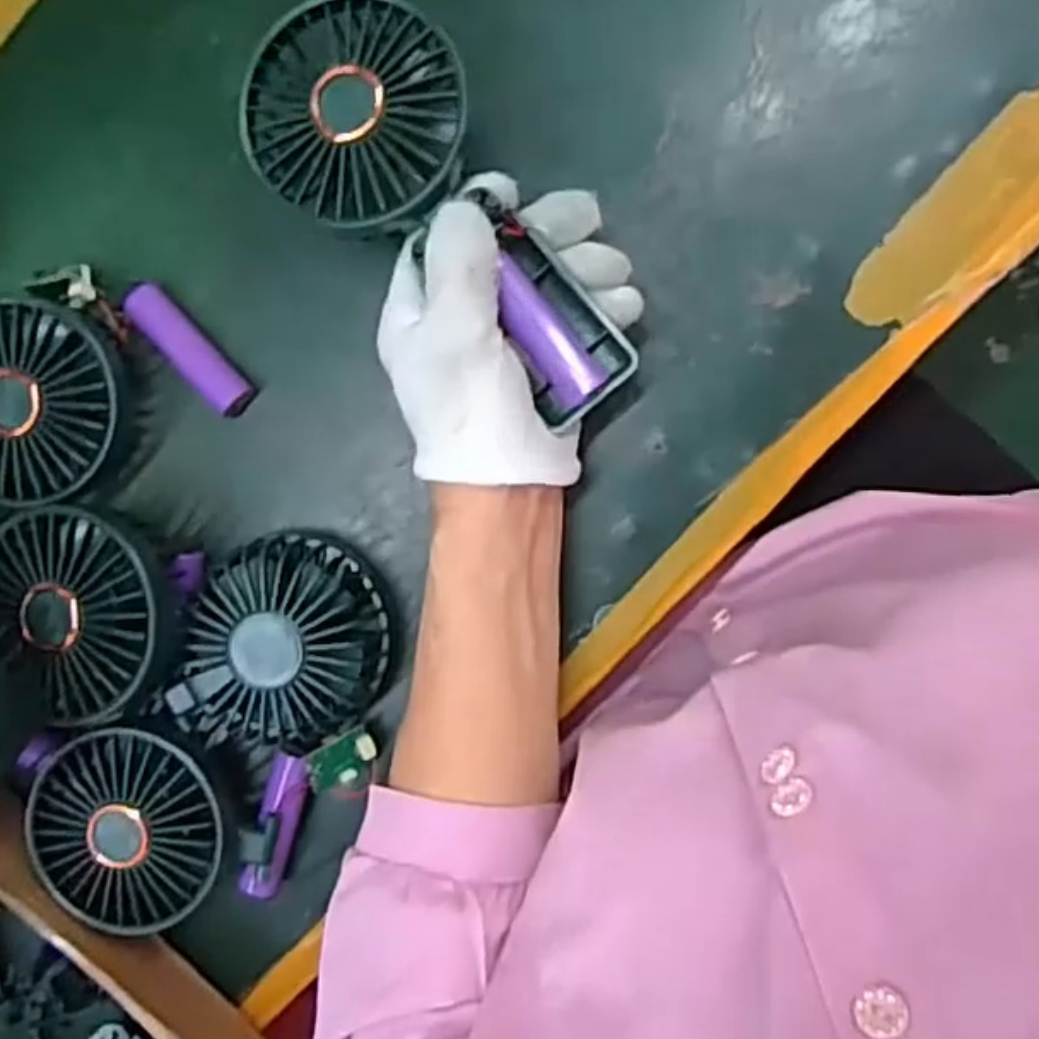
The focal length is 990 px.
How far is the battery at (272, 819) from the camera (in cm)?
44.3
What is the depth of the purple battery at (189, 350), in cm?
43.7
